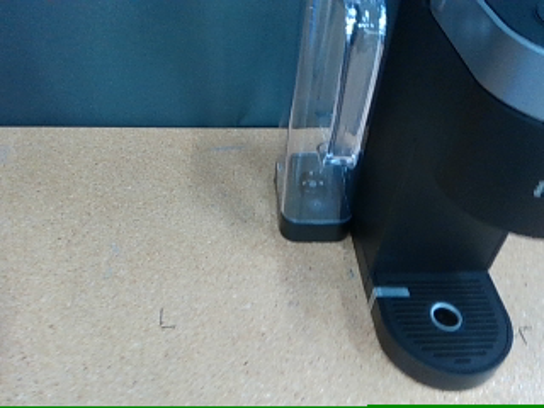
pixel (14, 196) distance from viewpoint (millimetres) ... 579
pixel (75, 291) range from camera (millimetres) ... 495
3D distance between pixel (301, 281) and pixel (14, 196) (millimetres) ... 331
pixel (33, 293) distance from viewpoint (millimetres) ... 491
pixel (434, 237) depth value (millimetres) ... 467
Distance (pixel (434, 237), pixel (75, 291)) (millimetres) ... 337
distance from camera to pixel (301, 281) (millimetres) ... 524
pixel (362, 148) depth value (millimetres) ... 504
